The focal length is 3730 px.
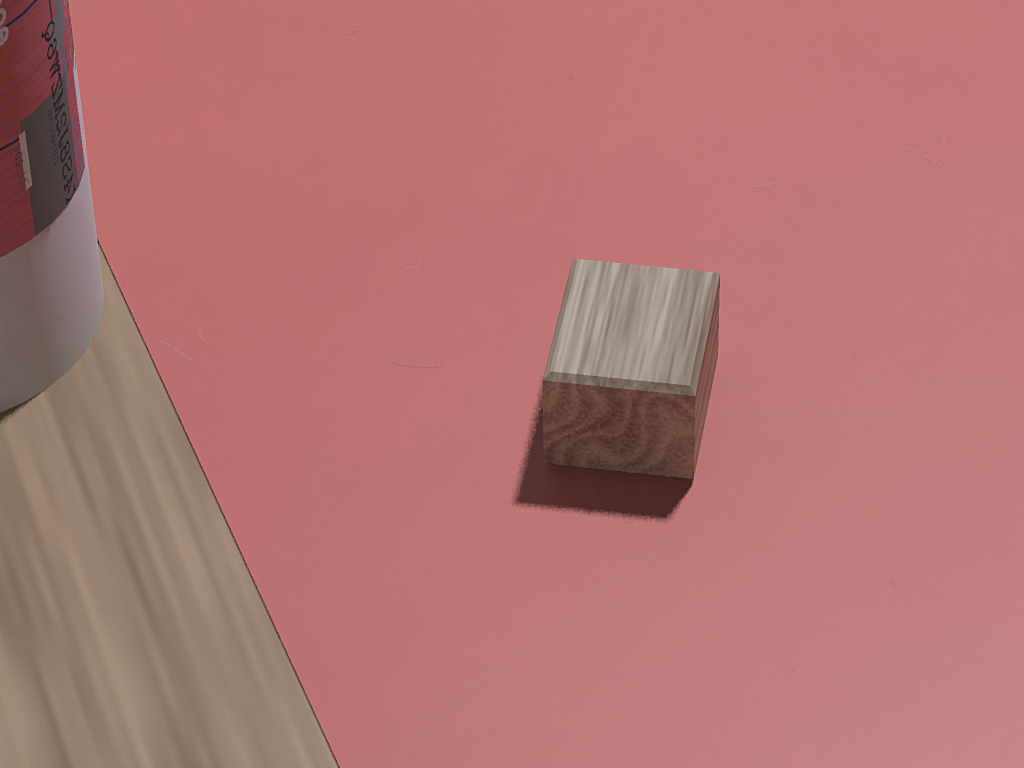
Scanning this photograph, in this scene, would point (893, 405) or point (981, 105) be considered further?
point (981, 105)

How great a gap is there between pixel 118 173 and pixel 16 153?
0.094m

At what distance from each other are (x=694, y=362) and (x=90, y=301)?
0.133 meters

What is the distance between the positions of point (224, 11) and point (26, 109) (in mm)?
147

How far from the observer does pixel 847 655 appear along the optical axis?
71.9 cm

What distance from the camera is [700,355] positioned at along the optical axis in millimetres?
747

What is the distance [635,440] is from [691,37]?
0.149 m

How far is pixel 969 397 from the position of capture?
30.43 inches

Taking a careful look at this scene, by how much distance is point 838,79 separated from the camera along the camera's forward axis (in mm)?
853

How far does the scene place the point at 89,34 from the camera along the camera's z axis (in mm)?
871

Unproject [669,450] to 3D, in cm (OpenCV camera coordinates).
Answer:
(3.2, 1.3, 75.0)

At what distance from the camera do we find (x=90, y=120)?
847 mm

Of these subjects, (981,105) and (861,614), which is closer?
(861,614)

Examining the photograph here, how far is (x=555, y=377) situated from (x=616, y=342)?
0.051 ft

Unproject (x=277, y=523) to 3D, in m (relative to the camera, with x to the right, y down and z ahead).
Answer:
(-0.047, 0.028, 0.749)

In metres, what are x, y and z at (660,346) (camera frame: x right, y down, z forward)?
(0.030, -0.008, 0.748)

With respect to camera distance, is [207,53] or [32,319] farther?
[207,53]

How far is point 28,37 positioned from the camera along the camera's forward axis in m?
0.727

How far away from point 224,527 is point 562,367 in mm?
75

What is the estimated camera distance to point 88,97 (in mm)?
853

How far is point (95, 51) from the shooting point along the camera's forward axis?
866 mm
